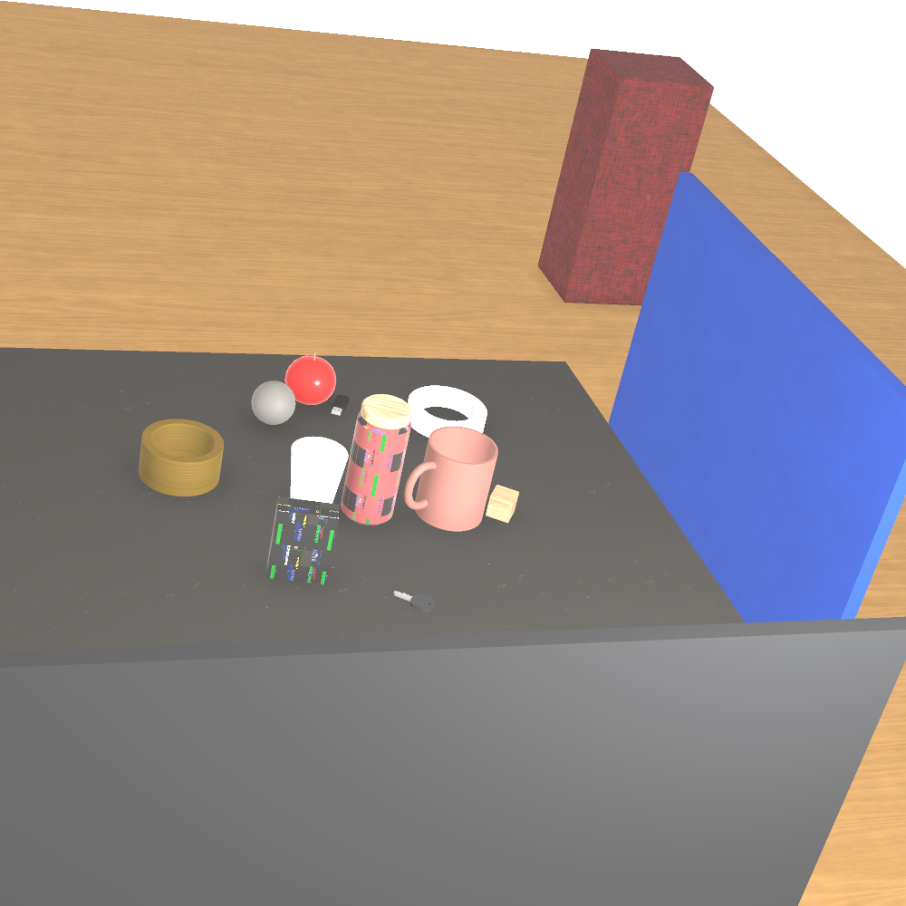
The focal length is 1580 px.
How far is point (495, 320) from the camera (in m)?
4.412
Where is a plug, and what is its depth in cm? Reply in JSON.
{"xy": [340, 404], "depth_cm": 210.9}
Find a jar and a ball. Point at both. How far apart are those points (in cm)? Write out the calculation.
Jar: pixel (376, 459), depth ~ 183.9 cm
Ball: pixel (273, 402), depth ~ 201.0 cm
Gap in the image plane ~ 15.7 cm
Depth gap = 201.0 - 183.9 = 17.1 cm
Straight-line distance = sqrt(gap in the image plane**2 + depth gap**2) = sqrt(15.7**2 + 17.1**2) = 23.2 cm
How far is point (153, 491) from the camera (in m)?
1.868
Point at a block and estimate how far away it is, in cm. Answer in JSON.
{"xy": [502, 503], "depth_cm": 194.7}
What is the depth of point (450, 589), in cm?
181.7
